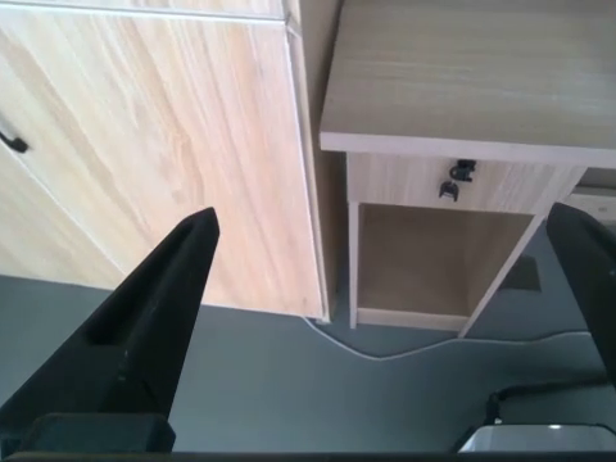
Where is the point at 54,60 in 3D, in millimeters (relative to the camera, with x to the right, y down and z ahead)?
(-285, -192, 510)

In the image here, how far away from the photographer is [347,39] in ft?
1.907

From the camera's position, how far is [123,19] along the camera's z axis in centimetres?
44.8

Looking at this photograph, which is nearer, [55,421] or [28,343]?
[55,421]

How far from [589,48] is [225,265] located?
2.293 ft

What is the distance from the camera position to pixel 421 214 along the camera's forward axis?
1119 mm

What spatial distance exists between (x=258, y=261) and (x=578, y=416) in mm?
818

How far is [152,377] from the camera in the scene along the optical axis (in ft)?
0.300

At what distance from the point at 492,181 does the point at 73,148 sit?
0.579 meters

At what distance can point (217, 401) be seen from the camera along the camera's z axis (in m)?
1.032

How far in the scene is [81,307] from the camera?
1212 millimetres

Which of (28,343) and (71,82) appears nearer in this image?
(71,82)

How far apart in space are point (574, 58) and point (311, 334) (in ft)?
2.706

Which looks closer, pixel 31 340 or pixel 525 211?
pixel 525 211

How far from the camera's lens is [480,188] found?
1.781ft

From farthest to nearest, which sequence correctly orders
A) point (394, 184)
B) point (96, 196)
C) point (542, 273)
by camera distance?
1. point (542, 273)
2. point (96, 196)
3. point (394, 184)

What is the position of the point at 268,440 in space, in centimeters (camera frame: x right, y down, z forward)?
(-8.6, 47.8, 97.3)

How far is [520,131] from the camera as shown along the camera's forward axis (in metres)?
0.464

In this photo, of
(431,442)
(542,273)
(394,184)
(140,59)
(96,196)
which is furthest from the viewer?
(542,273)

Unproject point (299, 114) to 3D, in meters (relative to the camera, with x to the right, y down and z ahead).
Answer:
(-0.008, -0.136, 0.510)

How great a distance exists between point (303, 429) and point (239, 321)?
321 mm

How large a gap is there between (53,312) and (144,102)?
91.6 centimetres

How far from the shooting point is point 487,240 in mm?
848
